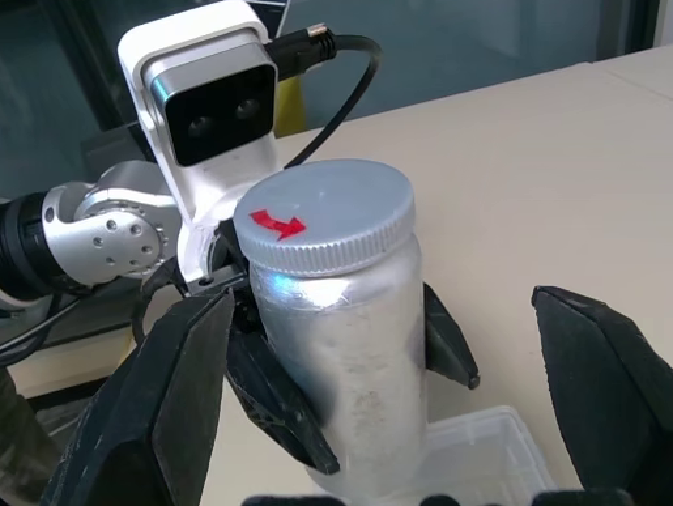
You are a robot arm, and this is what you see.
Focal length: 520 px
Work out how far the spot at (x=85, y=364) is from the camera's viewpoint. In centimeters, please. 110.3 centimeters
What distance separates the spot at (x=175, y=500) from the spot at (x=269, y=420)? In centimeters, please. 8.1 centimeters
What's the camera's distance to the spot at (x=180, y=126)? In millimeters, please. 186 millimeters
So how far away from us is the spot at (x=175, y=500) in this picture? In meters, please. 0.080 meters
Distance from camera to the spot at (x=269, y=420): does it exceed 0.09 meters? Yep
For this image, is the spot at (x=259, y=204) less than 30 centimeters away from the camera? Yep
